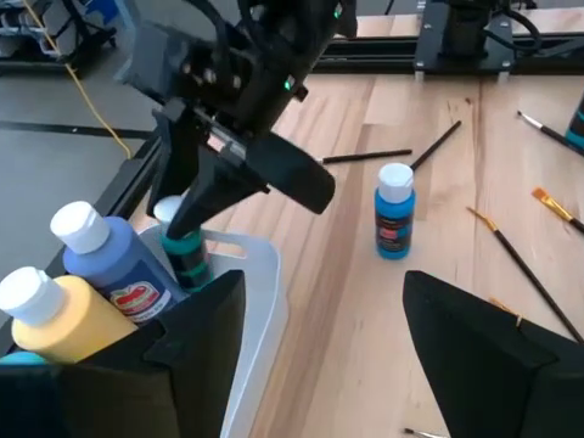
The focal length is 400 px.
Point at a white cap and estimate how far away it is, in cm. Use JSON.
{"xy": [78, 225], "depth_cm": 24.9}
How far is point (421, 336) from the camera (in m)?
0.095
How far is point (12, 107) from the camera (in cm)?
253.9
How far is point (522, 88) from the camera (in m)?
0.502
